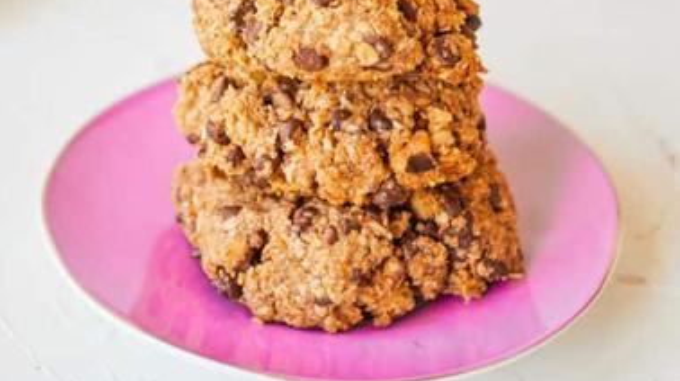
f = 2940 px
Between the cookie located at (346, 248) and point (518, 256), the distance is 0.047 m.
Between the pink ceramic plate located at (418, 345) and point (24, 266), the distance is 0.119 m.
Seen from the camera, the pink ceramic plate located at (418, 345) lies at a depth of 0.722 m.
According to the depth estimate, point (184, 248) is 0.758 m from the camera.
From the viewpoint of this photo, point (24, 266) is 0.782 m away.
